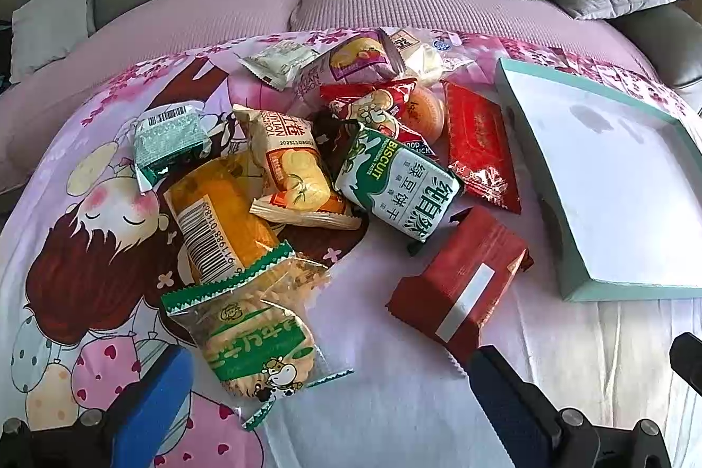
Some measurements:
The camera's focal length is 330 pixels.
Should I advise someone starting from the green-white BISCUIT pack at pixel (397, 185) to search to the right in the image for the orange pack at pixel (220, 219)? no
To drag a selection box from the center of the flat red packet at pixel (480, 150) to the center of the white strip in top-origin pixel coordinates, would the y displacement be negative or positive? positive
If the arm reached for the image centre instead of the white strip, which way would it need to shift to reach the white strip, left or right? right
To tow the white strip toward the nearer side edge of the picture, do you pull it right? yes
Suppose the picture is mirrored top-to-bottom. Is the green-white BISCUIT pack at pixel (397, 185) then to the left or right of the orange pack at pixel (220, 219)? right
